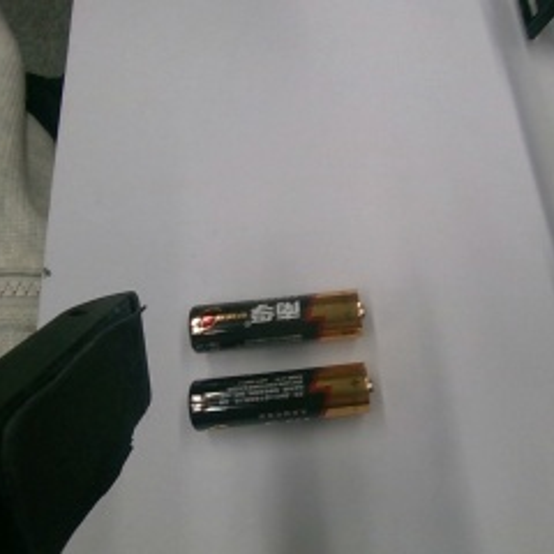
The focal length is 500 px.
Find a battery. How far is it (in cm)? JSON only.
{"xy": [315, 393], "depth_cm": 13.5}
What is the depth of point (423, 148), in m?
0.175
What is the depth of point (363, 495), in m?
0.140
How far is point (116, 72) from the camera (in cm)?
18.9
